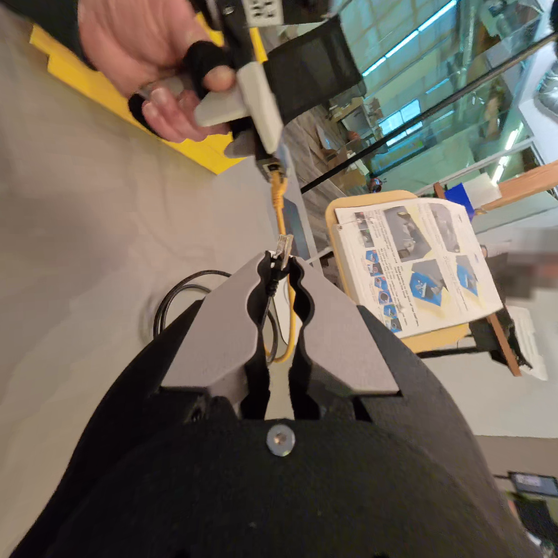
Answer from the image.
Question: Please verify whether the lens is less than 0.4 m from the spot at (x=14, y=380). Answer in JSON.
Answer: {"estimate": true}

Question: Say the depth of the spot at (x=518, y=78). Measure in m. Answer in JSON.
Answer: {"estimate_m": 3.03}

Question: Tell me the distance between the camera and the spot at (x=464, y=50). Measure in m. Answer in JSON.
Answer: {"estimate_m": 4.73}

Question: How much distance lies between the spot at (x=84, y=235) and the spot at (x=14, y=380), point to point? Measure in m. Answer in JSON.
Answer: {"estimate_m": 0.16}

Question: Can you tell how far the spot at (x=84, y=235) is from the camera? Measure in m. Answer in JSON.
Answer: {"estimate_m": 0.27}

